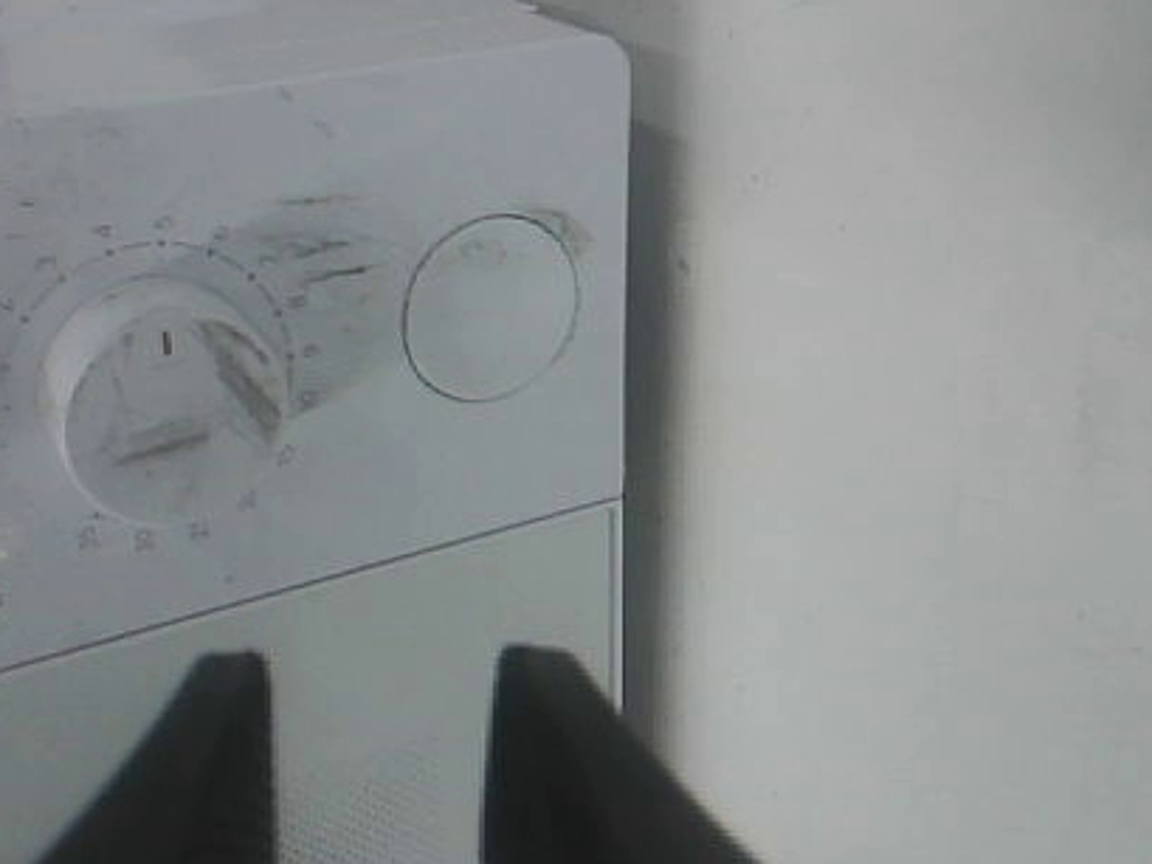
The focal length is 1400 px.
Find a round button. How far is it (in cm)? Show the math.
Location: (488, 305)
Endpoints: (491, 215), (491, 401)
Span in pixels = 401 - 215 = 186 px
Actual span ≈ 3.5 cm
Distance from the camera = focal length * actual span / span in pixels = 1400 * 3.5 / 186 = 26.3 cm
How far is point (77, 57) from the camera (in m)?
0.249
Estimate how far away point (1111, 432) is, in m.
0.192
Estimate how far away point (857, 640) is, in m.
0.252
